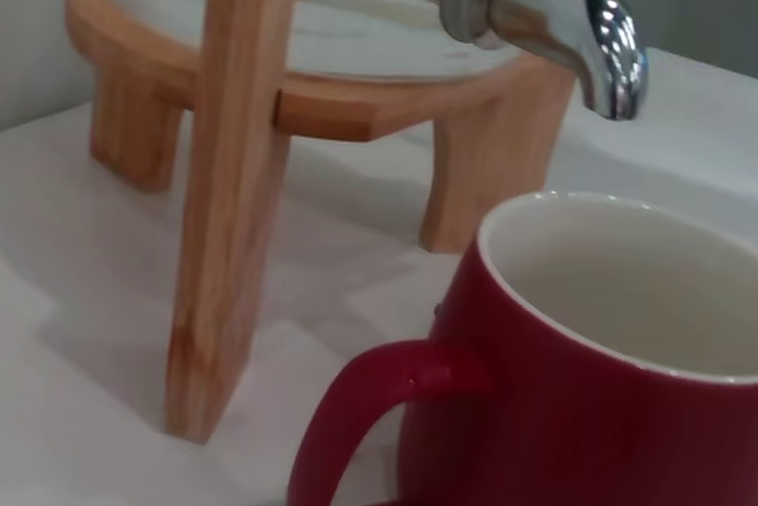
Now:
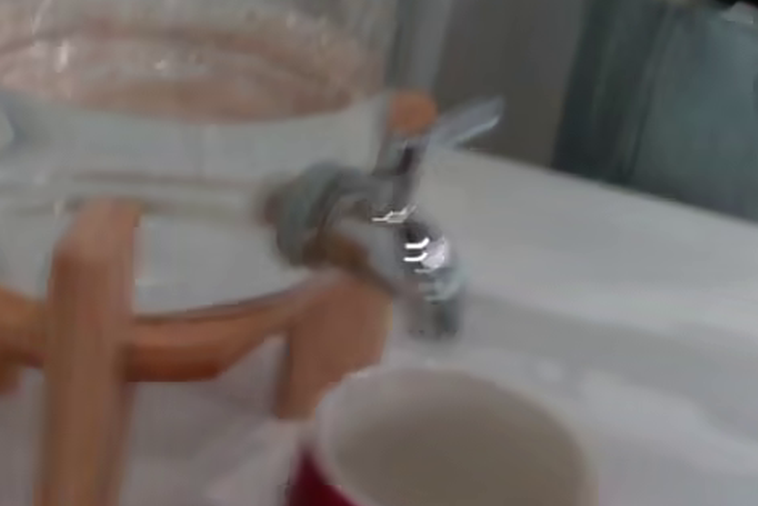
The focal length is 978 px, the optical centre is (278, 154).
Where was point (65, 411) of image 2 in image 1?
[212, 137]
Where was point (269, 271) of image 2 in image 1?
[430, 48]
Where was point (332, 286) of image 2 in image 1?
[499, 81]
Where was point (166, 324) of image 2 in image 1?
[321, 82]
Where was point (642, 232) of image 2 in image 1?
out of view
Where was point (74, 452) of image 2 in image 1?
[219, 182]
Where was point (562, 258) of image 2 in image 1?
[755, 146]
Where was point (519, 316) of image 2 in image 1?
[699, 192]
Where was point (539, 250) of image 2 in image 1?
[730, 137]
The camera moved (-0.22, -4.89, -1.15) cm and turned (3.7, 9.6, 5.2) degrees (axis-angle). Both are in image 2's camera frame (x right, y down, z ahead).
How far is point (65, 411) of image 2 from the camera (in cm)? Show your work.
Same point in image 1: (212, 137)
Lens distortion: small
Without the rotation = (212, 137) rotated by (-3.7, -9.6, -5.2) degrees = (46, 214)
Disparity in y = 214 - 411 = -197 px
Pixels from centre = 214 - 154 = 60 px
Depth = (focal length × move down - pixels from centre × move ahead) / disparity = (978 × (-4.89) - 60 × (-1.15)) / (-197) = (-4782.42 - (-69)) / (-197) = -4713.42 / (-197) = 23.9 cm
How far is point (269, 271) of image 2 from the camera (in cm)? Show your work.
Same point in image 1: (430, 48)
Lens distortion: small
Without the rotation = (430, 48) rotated by (-3.7, -9.6, -5.2) degrees = (258, 107)
Disparity in y = 107 - 271 = -164 px
Pixels from centre = 107 - 154 = -47 px
Depth = (focal length × move down - pixels from centre × move ahead) / disparity = (978 × (-4.89) - (-47) × (-1.15)) / (-164) = (-4782.42 - 54.05) / (-164) = -4836.47 / (-164) = 29.5 cm
